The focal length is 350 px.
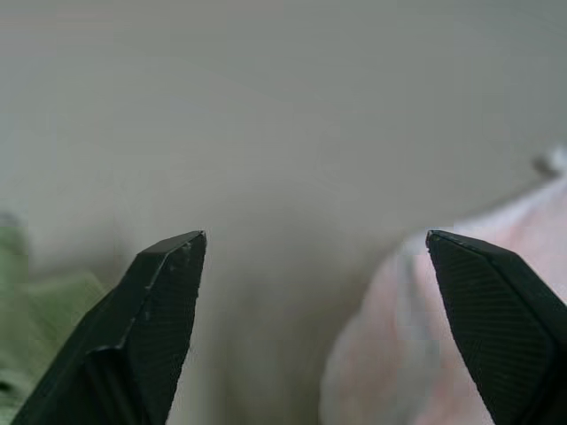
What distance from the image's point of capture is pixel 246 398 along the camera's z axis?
0.119 m

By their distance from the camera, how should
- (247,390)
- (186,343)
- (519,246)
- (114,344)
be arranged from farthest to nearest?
1. (519,246)
2. (247,390)
3. (186,343)
4. (114,344)

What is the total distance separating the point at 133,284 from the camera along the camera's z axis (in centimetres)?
6.7

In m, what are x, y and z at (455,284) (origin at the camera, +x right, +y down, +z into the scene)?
(0.044, 0.018, 0.089)

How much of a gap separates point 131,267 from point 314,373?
3.44 inches

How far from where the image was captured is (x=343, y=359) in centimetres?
13.3

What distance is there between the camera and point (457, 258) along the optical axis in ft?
0.289

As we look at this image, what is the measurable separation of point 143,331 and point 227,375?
6.9cm

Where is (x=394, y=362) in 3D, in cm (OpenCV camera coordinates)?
(4.2, 5.7, 13.2)

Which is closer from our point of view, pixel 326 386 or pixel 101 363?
pixel 101 363

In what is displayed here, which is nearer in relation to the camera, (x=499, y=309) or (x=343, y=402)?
(x=499, y=309)

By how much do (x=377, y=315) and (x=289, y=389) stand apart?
4.7cm

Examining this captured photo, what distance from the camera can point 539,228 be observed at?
177mm

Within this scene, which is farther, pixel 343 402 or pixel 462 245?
pixel 343 402

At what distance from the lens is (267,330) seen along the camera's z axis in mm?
136

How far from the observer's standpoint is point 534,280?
68 mm

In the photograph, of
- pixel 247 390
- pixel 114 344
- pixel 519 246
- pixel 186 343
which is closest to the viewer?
pixel 114 344

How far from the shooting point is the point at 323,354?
0.441 ft

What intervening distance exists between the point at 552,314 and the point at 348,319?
8.9 cm

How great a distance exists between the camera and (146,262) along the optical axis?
0.239 feet

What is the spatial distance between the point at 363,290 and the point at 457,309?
6.6 cm

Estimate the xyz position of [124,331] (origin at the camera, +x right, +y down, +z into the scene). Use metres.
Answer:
(-0.027, 0.020, 0.058)

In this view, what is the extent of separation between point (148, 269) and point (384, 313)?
0.106m
